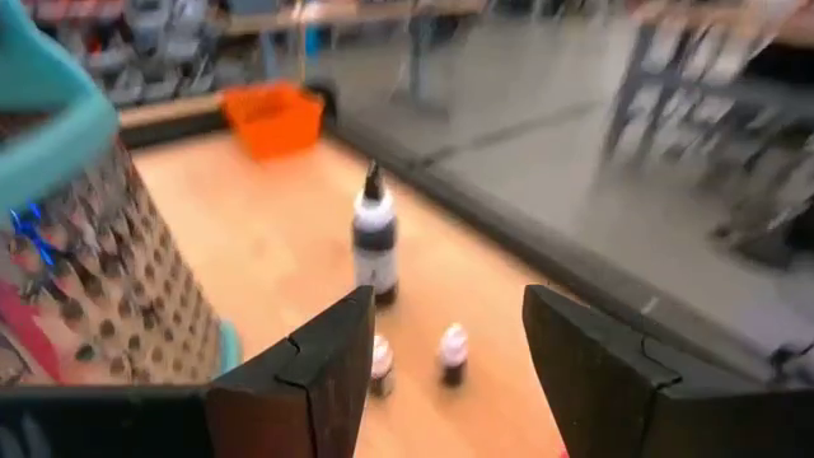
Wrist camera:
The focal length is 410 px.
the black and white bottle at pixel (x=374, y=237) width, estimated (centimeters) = 3
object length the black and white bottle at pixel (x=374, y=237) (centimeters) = 11
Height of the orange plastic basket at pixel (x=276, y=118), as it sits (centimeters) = 6
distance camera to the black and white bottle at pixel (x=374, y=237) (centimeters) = 30
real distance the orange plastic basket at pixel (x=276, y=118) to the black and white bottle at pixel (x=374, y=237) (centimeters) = 34
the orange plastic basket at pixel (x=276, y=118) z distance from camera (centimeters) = 55
